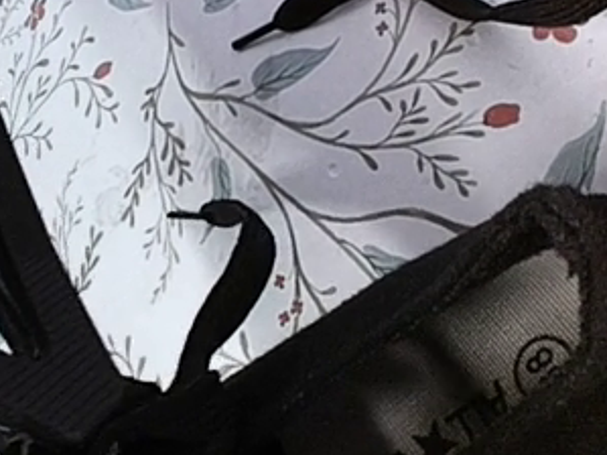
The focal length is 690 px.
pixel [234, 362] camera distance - 19.4 cm
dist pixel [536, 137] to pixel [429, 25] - 4.5 cm
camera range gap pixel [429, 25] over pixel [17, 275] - 7.0 cm
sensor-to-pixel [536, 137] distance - 15.6 cm
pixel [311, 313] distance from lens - 18.3 cm
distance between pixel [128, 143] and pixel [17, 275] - 14.2 cm
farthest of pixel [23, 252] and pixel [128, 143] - Pixel [128, 143]
